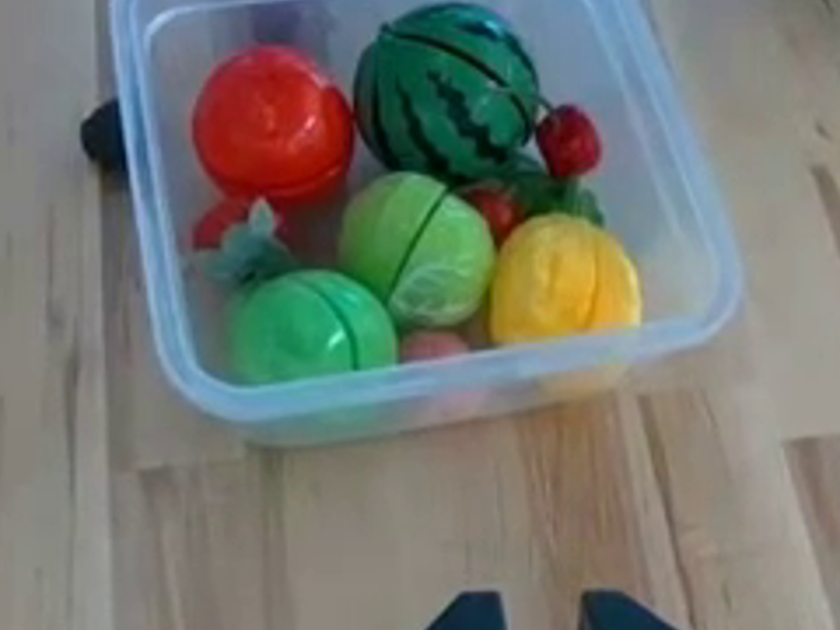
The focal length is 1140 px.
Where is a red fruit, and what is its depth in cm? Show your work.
Position in the image: (271, 124)
Edge pixels: (237, 59), (311, 206)
Size in pixels = sqrt((311 - 237)^2 + (206 - 59)^2) = 165 px
Real size ≈ 6.0 cm
Distance = focal length * real size / size in pixels = 1140 * 6.0 / 165 = 41.5 cm
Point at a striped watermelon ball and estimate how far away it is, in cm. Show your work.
Position in the image: (453, 82)
Edge pixels: (355, 92), (537, 92)
Size in pixels = 537 - 355 = 182 px
Real size ≈ 6.3 cm
Distance = focal length * real size / size in pixels = 1140 * 6.3 / 182 = 39.5 cm
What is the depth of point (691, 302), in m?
0.37
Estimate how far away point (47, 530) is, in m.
0.37
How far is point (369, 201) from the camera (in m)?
0.38
